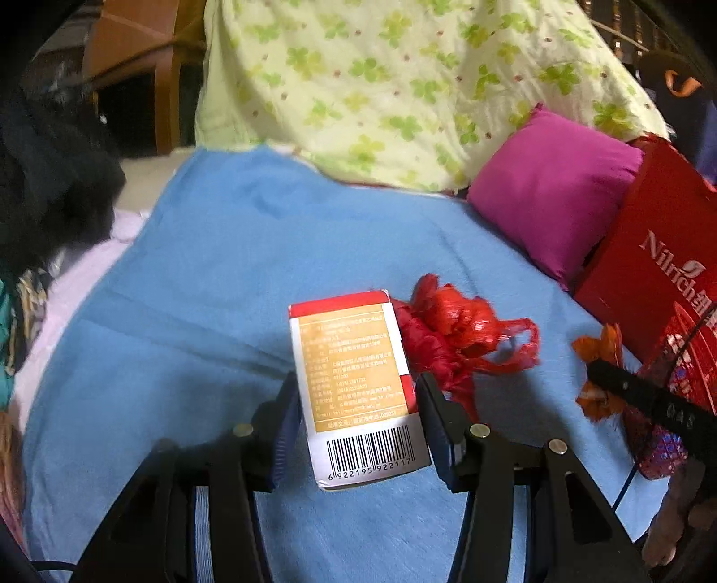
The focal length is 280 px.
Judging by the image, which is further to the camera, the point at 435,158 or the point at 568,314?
the point at 435,158

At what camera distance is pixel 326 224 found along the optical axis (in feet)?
1.378

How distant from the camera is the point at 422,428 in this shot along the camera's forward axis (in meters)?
0.095

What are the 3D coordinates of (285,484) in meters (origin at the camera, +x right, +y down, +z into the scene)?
(-0.048, 0.119, 0.152)

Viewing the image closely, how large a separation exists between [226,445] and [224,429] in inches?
5.10

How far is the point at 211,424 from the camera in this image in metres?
0.172

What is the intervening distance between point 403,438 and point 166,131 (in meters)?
0.925

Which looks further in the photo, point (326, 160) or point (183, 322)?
point (326, 160)

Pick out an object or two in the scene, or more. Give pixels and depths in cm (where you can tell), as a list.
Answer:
- red carton (663,278)
- red bag (453,341): 21.8 cm

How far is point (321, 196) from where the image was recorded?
50.2 centimetres

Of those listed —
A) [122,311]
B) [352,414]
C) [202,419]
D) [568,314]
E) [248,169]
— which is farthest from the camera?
[248,169]

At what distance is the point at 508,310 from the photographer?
0.310 metres

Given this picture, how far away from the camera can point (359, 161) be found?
662 mm

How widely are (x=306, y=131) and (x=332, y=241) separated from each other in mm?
455

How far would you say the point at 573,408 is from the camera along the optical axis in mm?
209

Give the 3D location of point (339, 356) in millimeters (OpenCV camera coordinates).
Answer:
(-7, 20, 106)

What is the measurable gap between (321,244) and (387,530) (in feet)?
1.117

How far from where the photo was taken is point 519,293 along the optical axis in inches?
13.60
